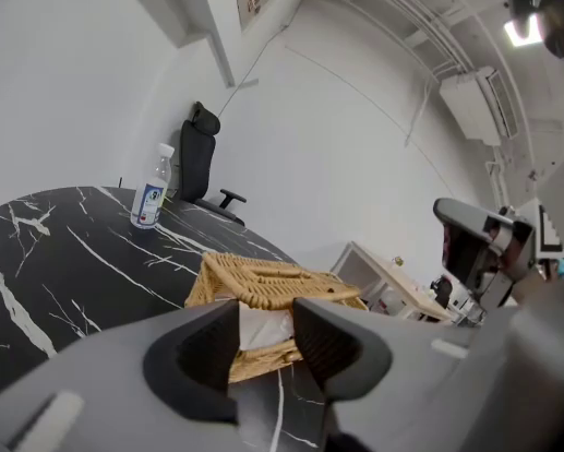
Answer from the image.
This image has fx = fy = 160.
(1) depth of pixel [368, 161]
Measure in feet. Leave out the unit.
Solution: 4.9
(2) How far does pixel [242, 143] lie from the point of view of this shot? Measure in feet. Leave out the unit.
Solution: 4.3
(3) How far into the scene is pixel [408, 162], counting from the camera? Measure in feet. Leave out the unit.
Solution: 5.1
